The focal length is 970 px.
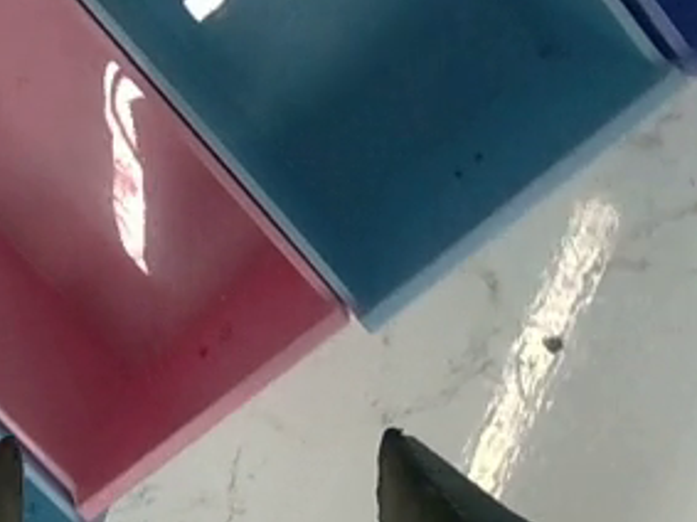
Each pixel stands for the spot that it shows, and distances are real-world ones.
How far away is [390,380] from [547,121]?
3.82 inches

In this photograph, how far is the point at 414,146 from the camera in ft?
0.857

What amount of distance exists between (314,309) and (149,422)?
2.02 inches

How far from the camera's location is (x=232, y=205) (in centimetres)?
26.5

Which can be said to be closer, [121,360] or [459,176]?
[459,176]

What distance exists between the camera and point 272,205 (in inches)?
7.57

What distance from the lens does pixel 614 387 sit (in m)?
0.287

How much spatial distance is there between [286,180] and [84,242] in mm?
59

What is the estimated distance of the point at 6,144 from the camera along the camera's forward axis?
0.257 meters

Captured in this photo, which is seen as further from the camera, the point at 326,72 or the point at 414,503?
the point at 326,72

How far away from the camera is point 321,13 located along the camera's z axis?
25.4 cm

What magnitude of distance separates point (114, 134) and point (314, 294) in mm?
85

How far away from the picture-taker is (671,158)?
27.2 cm

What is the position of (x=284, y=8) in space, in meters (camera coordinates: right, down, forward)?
(-0.017, -0.064, 0.253)

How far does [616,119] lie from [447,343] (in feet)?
0.350

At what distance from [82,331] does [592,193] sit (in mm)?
145

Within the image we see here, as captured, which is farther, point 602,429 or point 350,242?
point 602,429

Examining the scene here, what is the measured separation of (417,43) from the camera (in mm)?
257

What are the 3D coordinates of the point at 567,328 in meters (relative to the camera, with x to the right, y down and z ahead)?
(0.061, 0.019, 0.282)

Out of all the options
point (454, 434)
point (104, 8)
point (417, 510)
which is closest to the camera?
point (417, 510)

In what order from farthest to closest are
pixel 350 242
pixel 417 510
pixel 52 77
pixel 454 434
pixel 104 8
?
pixel 454 434 > pixel 52 77 > pixel 350 242 > pixel 104 8 > pixel 417 510

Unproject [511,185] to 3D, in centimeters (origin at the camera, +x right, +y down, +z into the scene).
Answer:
(3.1, -1.4, 19.8)

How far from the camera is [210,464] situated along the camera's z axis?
0.286 meters
